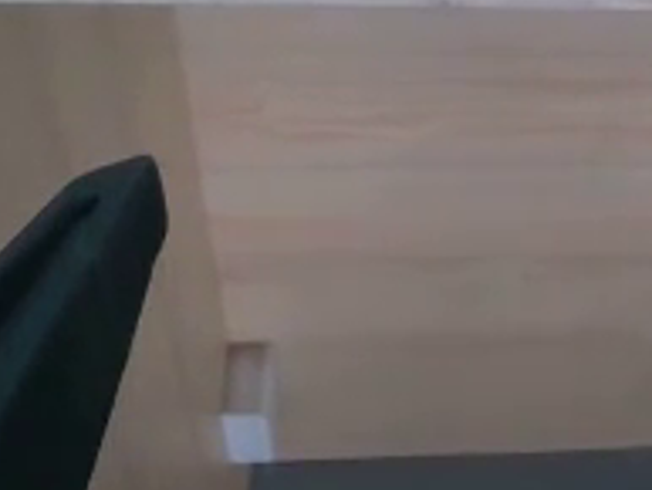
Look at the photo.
Of point 25,349 and point 251,417, the more remote from the camera is point 251,417.
Measured from the camera, the farther of point 309,28 and point 410,370 is point 410,370.
The Euclidean distance from point 113,245 to point 410,370 measures 98.2 cm.
Measured from the camera, point 113,245 is 12.3 cm away.
Point 366,201 and point 241,130 sit about 12.3 cm from each other.
By my estimate, point 366,201 is 92.0 cm from the camera.
The range from the camera to point 241,130 is 86.4 cm.
Point 251,417 and point 309,28 sit about 39.4 cm from each other.
